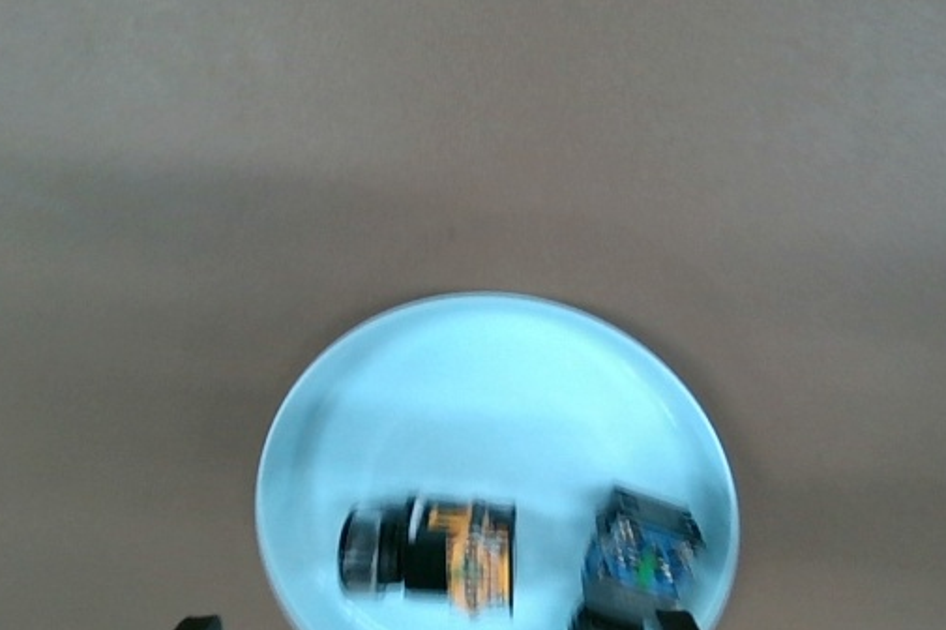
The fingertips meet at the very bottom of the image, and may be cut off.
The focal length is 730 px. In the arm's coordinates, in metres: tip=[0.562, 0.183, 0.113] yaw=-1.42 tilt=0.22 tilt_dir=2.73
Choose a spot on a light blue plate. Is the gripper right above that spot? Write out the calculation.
Light blue plate: at (514, 400)
Going straight down, the gripper lands at: (499, 428)
Error right in the image ~ 0.006 m
Error up in the image ~ 0.011 m
Image right, in the arm's axes = (cos(yaw), sin(yaw)) = (cos(-1.42), sin(-1.42)) = (0.150, -0.989)
Image up, in the arm's axes = (-sin(yaw), cos(yaw)) = (0.989, 0.150)
Move = error right * image right + error up * image up = 0.006 * (0.150, -0.989) + 0.011 * (0.989, 0.150) = (0.012, -0.004) m
Goal = tip + move = (0.562, 0.183) + (0.012, -0.004) = (0.574, 0.179) m
Length of the move = sqrt(0.012**2 + (-0.004)**2) = 0.013 m
Lined up (within 0.02 m)? 0.013 < 0.02, so yes
